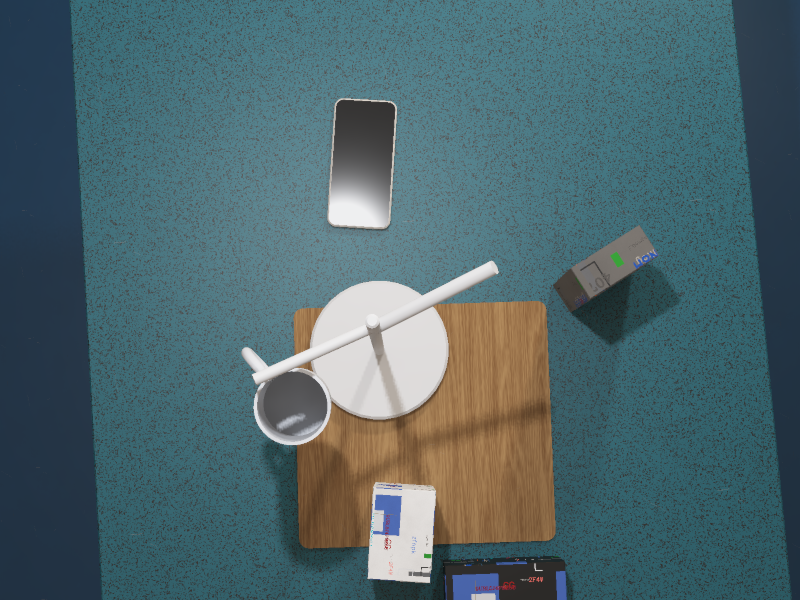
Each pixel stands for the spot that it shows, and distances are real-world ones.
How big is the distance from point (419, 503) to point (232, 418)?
278 mm

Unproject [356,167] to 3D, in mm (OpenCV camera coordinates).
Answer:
(-51, -155, 1636)

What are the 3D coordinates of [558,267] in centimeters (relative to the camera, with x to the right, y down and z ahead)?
(18.5, -3.8, 163.3)

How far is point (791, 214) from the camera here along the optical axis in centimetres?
252.6

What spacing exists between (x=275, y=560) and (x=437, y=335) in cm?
31.7

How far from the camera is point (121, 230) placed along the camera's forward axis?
1.637 metres

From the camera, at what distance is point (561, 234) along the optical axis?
1637 millimetres

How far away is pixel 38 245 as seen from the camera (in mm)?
2521

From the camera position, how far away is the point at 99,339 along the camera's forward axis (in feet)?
5.332

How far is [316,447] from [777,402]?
3.842 ft

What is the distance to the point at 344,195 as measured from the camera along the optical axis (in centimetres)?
163.3

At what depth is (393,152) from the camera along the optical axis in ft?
5.375

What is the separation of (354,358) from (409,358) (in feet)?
0.207

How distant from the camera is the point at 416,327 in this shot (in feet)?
5.282
